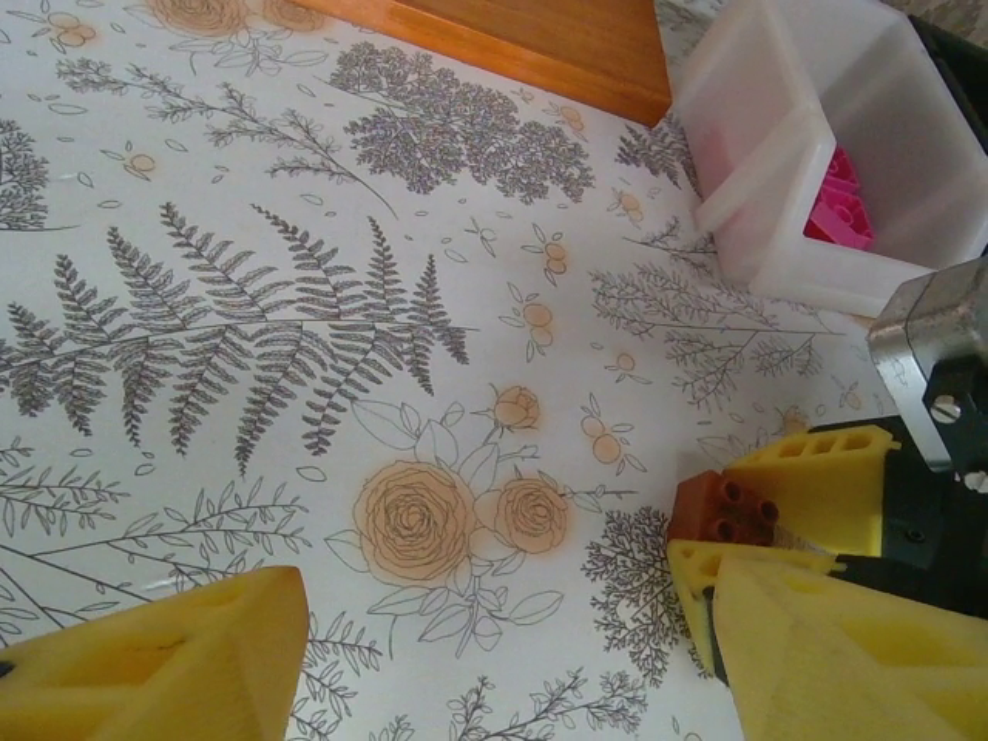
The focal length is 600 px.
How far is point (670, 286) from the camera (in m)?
0.29
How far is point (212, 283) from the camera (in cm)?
20.4
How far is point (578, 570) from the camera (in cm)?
20.7
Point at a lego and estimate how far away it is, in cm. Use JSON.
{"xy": [718, 510], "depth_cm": 21.6}
